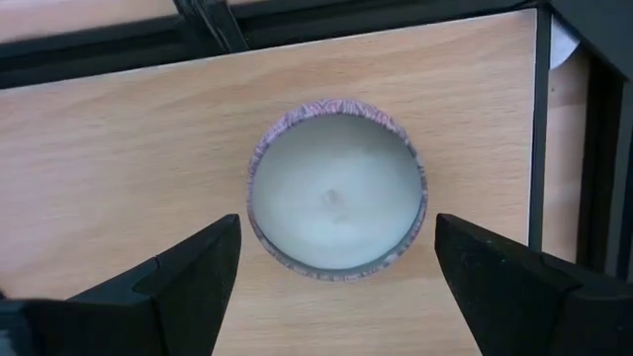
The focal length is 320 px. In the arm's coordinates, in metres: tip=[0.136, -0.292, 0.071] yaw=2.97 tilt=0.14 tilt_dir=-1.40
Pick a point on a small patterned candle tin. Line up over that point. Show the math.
Small patterned candle tin: at (336, 183)
Going straight down, the gripper lands at: (345, 222)
Gap right in the picture ≈ -0.003 m
Gap up in the picture ≈ 0.015 m
Picture right, in the arm's axes = (cos(yaw), sin(yaw)) = (cos(2.97), sin(2.97)) = (-0.985, 0.171)
Picture up, in the arm's axes = (-sin(yaw), cos(yaw)) = (-0.171, -0.985)
Move = gap right · picture right + gap up · picture up = -0.003 · (-0.985, 0.171) + 0.015 · (-0.171, -0.985) = (0.000, -0.015) m
New position = tip + move = (0.136, -0.292) + (0.000, -0.015) = (0.136, -0.307) m
Distance to move = √(0.000² + (-0.015)²) = 0.015 m
Already lined up (within 0.02 m)? 0.015 < 0.02, so yes
